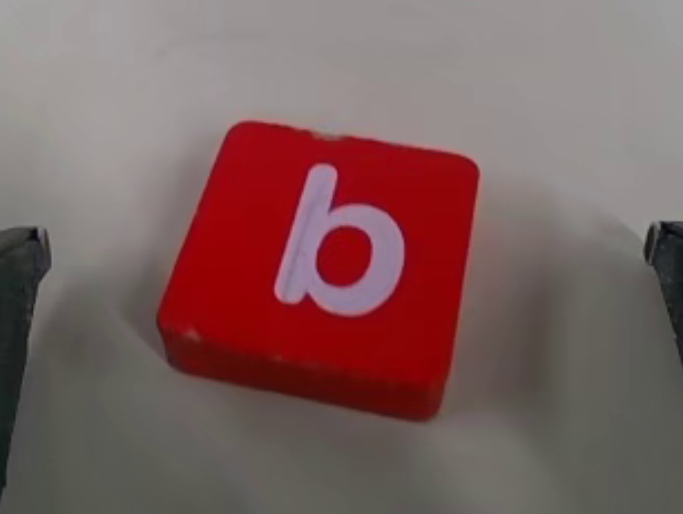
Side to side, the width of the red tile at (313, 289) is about 3 cm.
